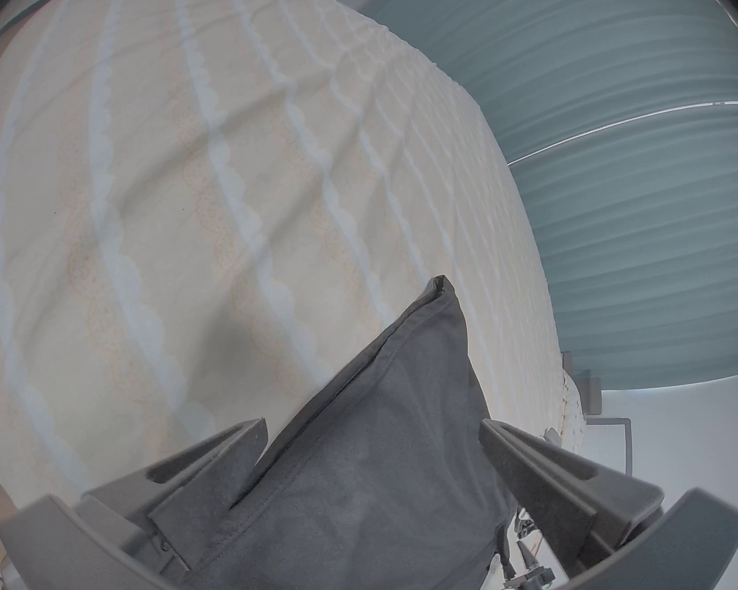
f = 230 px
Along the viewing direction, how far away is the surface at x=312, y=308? 15.6 cm
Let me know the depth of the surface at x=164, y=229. 10.2 cm
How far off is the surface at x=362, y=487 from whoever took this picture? 14.1 cm
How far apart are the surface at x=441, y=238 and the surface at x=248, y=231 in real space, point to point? 23.7 cm
